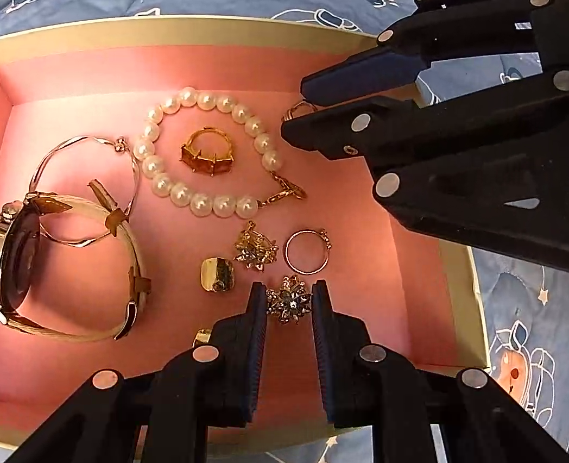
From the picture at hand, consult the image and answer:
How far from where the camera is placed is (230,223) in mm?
137

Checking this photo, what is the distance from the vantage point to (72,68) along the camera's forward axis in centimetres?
11.1

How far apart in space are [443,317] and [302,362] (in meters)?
0.060

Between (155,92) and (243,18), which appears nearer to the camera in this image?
(243,18)

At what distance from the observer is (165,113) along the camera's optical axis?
140 mm

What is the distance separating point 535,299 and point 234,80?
0.240m

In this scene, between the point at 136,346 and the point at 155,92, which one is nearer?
the point at 136,346

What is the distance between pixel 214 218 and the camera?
0.446ft

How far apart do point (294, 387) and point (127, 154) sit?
12.1 centimetres

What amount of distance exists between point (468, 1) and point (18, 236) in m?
0.179

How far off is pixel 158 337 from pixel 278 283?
0.054 metres

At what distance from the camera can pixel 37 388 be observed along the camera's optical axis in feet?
0.317

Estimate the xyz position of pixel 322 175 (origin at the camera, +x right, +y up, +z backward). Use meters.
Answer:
(0.018, 0.026, -0.154)

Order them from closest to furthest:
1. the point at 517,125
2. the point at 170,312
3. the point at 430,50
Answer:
the point at 517,125 < the point at 430,50 < the point at 170,312

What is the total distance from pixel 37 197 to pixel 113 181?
0.039 meters

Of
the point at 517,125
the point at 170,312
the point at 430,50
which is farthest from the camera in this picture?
the point at 170,312

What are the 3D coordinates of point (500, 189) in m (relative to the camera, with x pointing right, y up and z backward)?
(0.046, 0.008, -0.059)

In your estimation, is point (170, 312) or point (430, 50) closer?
point (430, 50)

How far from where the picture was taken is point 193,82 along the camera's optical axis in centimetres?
14.2

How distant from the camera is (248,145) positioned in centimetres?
14.8

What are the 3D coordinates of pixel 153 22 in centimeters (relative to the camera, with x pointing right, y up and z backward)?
(-5.1, 7.9, -10.2)

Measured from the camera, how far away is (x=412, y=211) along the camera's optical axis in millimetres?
73

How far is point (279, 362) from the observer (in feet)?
0.421
